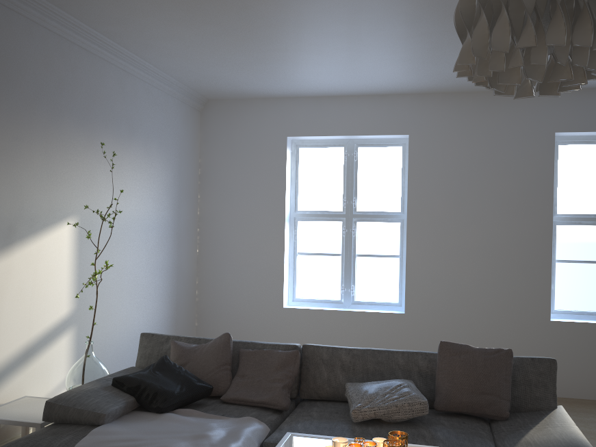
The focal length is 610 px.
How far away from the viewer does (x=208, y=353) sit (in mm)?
3673

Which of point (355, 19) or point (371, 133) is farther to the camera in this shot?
point (371, 133)

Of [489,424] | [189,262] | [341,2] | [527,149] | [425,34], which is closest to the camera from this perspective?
[489,424]

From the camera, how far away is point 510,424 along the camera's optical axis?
10.2 ft

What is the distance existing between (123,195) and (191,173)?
136cm

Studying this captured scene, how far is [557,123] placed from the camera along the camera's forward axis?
5.52 m

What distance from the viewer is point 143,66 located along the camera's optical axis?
4.99m

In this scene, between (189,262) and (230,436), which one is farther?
(189,262)

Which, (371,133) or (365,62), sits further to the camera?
(371,133)

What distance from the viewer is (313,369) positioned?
11.9 feet

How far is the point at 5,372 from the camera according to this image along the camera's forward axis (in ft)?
11.5

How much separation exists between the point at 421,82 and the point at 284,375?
307 cm

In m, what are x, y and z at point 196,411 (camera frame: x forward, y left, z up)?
(3.18, 0.54, -0.99)

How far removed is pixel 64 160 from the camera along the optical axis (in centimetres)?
406

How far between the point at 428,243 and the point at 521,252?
0.84 m

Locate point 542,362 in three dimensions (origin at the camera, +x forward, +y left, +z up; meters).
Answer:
(3.39, -1.38, -0.78)

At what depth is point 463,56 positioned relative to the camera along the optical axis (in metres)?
1.33

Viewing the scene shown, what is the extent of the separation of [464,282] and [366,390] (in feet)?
9.00

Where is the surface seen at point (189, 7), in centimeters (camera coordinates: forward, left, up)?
(377, 66, 132)

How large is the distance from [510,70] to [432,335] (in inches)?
185

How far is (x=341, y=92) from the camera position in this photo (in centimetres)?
584

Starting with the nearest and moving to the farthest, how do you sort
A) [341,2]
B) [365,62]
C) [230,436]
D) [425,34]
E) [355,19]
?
1. [230,436]
2. [341,2]
3. [355,19]
4. [425,34]
5. [365,62]

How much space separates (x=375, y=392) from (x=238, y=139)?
3650 mm
